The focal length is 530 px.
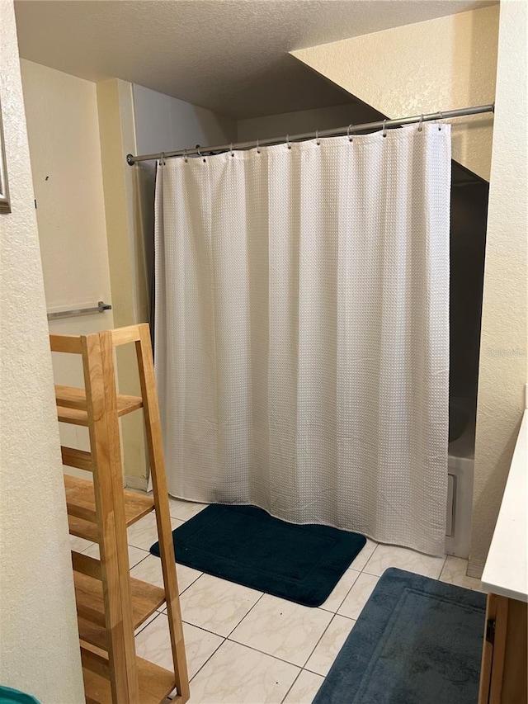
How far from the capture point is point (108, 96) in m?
2.62

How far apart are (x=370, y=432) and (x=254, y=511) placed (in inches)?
30.1

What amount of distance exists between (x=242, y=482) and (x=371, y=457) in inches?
28.2

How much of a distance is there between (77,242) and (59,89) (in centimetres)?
70

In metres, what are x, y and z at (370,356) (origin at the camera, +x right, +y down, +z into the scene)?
(0.46, 0.02, 2.28)

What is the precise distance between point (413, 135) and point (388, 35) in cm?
42

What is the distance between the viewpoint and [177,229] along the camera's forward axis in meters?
2.61

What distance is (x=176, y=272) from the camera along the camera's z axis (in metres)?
2.63

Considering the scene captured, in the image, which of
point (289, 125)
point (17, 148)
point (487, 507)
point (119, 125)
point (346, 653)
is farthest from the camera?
point (289, 125)

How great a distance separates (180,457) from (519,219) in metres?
1.92

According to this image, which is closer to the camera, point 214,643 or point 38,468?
point 38,468

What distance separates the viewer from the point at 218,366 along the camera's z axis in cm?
262

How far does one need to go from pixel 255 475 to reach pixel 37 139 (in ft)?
6.18

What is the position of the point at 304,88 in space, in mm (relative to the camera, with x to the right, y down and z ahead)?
(214, -1379, 2781)

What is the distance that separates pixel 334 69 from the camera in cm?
220

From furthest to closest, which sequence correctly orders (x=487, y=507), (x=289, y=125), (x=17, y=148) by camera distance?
(x=289, y=125) > (x=487, y=507) > (x=17, y=148)

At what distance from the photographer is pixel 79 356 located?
2.61 metres

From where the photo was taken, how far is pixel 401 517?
2309 mm

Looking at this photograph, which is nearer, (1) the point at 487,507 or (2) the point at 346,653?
(2) the point at 346,653

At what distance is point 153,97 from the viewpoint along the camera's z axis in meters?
2.76

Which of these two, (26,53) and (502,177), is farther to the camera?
(26,53)

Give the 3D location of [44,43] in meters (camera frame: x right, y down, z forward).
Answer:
(-0.87, -1.23, 2.12)

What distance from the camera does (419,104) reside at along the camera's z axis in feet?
6.79
